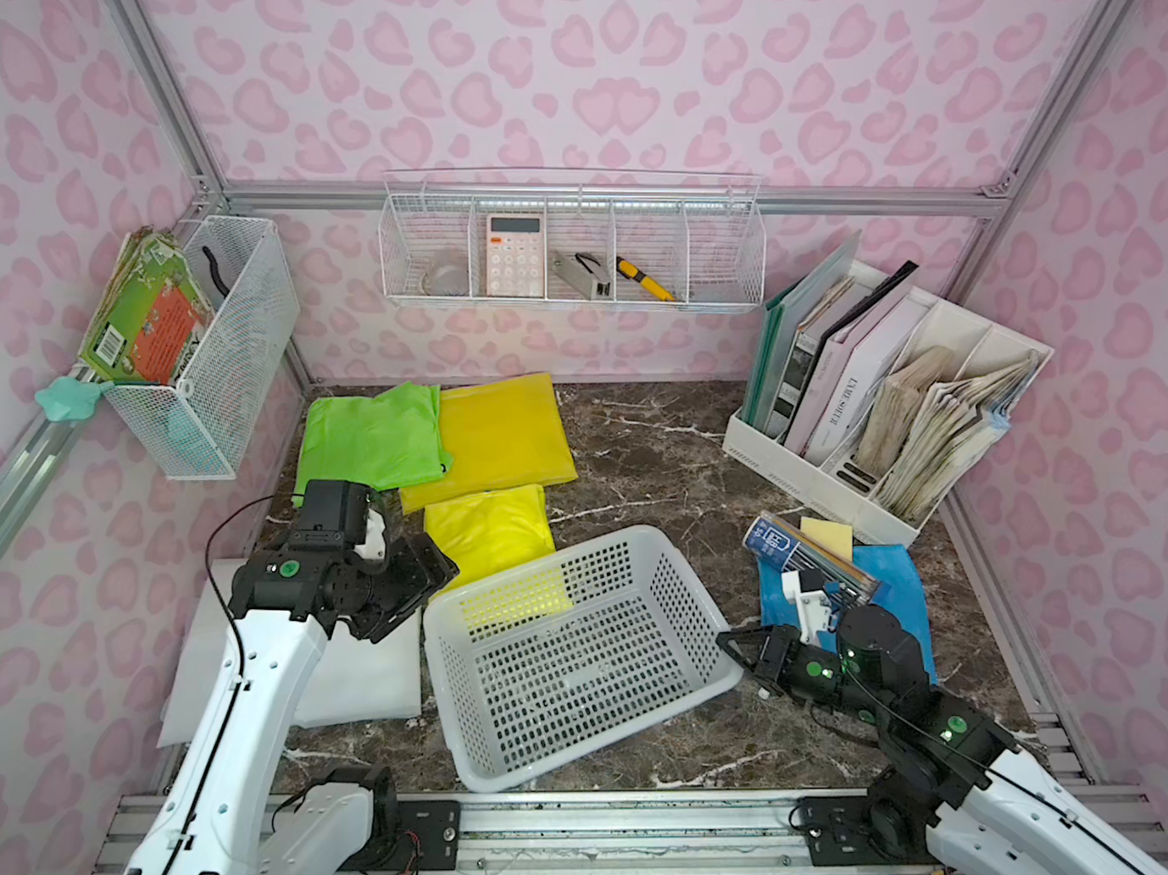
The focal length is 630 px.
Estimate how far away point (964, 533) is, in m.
1.03
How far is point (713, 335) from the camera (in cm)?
119.8
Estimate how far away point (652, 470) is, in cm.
110.3
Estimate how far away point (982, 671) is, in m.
0.87
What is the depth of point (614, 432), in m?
1.16
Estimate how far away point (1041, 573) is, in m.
0.94
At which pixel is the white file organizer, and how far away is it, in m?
(858, 374), 0.907 m
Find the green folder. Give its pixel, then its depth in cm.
(785, 309), 88.2 cm
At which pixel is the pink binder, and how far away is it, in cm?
(858, 362), 90.3 cm
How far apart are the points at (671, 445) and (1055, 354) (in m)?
0.57
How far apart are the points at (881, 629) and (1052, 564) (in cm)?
52.3
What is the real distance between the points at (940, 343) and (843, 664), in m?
0.61
